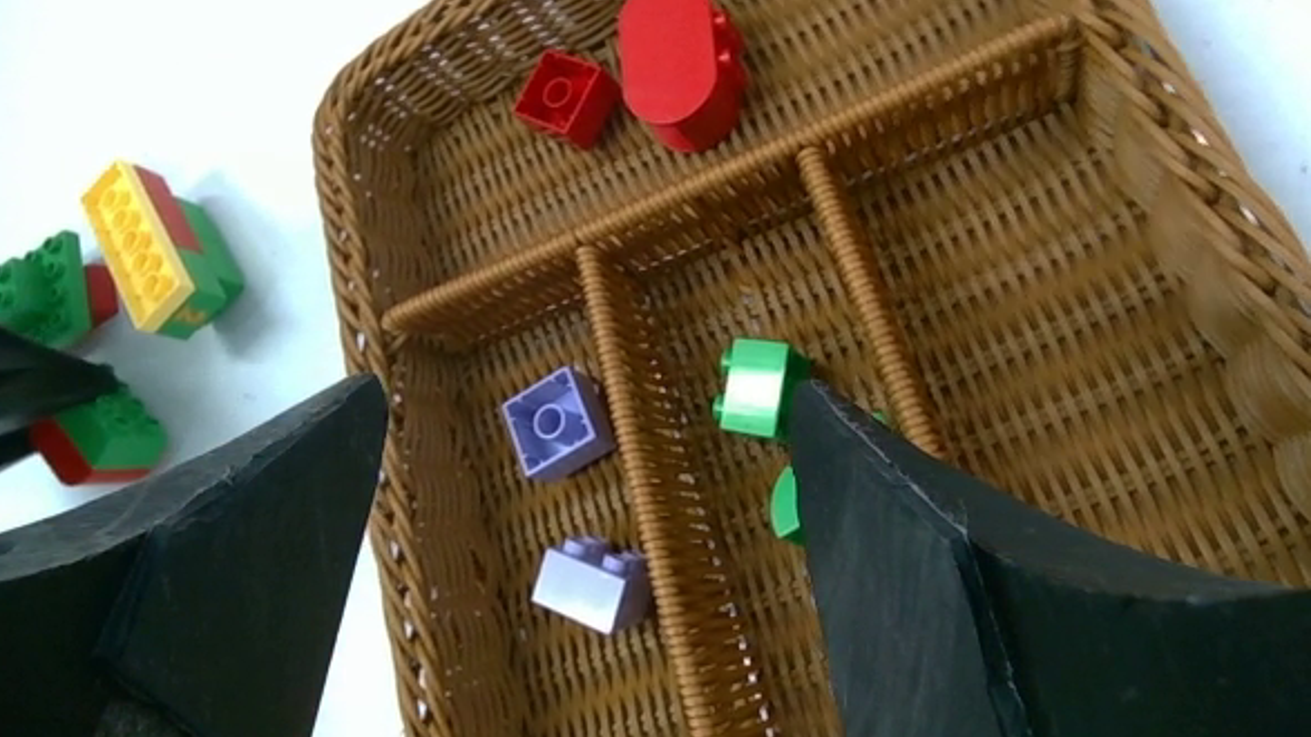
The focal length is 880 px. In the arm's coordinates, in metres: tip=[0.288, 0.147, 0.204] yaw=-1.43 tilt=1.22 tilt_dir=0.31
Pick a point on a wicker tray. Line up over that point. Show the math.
Wicker tray: at (981, 195)
Where the gripper would land: (829, 487)
Gap right in the picture ≈ 0.061 m
Gap up in the picture ≈ 0.098 m
Picture right, in the arm's axes = (cos(yaw), sin(yaw)) = (cos(-1.43), sin(-1.43)) = (0.140, -0.990)
Picture up, in the arm's axes = (-sin(yaw), cos(yaw)) = (0.990, 0.140)
Move = gap right × picture right + gap up × picture up = 0.061 × (0.140, -0.990) + 0.098 × (0.990, 0.140) = (0.106, -0.047) m
Target = tip + move = (0.288, 0.147) + (0.106, -0.047) = (0.394, 0.100) m
Distance to move = √(0.106² + (-0.047)²) = 0.116 m
Lined up to begin with (within 0.02 m)? 0.116 ≥ 0.02, so no
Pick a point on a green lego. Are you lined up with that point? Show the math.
Green lego: at (762, 371)
Where the gripper would land: (829, 487)
Gap right in the picture ≈ -0.012 m
Gap up in the picture ≈ 0.035 m
Picture right, in the arm's axes = (cos(yaw), sin(yaw)) = (cos(-1.43), sin(-1.43)) = (0.140, -0.990)
Picture up, in the arm's axes = (-sin(yaw), cos(yaw)) = (0.990, 0.140)
Move = gap right × picture right + gap up × picture up = -0.012 × (0.140, -0.990) + 0.035 × (0.990, 0.140) = (0.033, 0.017) m
Target = tip + move = (0.288, 0.147) + (0.033, 0.017) = (0.321, 0.164) m
Distance to move = √(0.033² + 0.017²) = 0.037 m
Lined up (within 0.02 m)? 0.037 ≥ 0.02, so no
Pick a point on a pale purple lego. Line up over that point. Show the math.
Pale purple lego: at (559, 427)
Where the gripper would land: (829, 487)
Gap right in the picture ≈ -0.098 m
Gap up in the picture ≈ 0.025 m
Picture right, in the arm's axes = (cos(yaw), sin(yaw)) = (cos(-1.43), sin(-1.43)) = (0.140, -0.990)
Picture up, in the arm's axes = (-sin(yaw), cos(yaw)) = (0.990, 0.140)
Move = gap right × picture right + gap up × picture up = -0.098 × (0.140, -0.990) + 0.025 × (0.990, 0.140) = (0.011, 0.101) m
Target = tip + move = (0.288, 0.147) + (0.011, 0.101) = (0.299, 0.248) m
Distance to move = √(0.011² + 0.101²) = 0.102 m
Lined up to begin with (within 0.02 m)? 0.102 ≥ 0.02, so no
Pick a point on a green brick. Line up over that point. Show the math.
Green brick: at (112, 429)
Where the gripper would land: (829, 487)
Gap right in the picture ≈ -0.332 m
Gap up in the picture ≈ 0.035 m
Picture right, in the arm's axes = (cos(yaw), sin(yaw)) = (cos(-1.43), sin(-1.43)) = (0.140, -0.990)
Picture up, in the arm's axes = (-sin(yaw), cos(yaw)) = (0.990, 0.140)
Move = gap right × picture right + gap up × picture up = -0.332 × (0.140, -0.990) + 0.035 × (0.990, 0.140) = (-0.012, 0.334) m
Target = tip + move = (0.288, 0.147) + (-0.012, 0.334) = (0.276, 0.481) m
Distance to move = √((-0.012)² + 0.334²) = 0.334 m
Lined up to begin with (within 0.02 m)? 0.334 ≥ 0.02, so no
